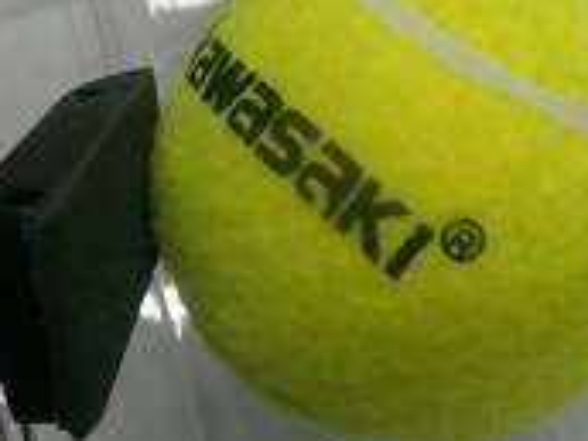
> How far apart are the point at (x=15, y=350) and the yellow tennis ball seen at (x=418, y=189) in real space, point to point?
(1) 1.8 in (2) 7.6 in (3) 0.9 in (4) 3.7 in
1
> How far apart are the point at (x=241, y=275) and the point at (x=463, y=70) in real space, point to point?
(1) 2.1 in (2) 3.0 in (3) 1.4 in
3
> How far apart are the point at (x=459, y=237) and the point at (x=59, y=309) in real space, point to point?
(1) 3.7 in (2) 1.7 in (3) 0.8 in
2
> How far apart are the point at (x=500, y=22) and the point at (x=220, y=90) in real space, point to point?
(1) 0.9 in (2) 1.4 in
2
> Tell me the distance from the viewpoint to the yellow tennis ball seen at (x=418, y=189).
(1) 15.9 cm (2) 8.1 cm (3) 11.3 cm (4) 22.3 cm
2
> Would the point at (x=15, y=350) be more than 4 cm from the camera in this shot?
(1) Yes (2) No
1
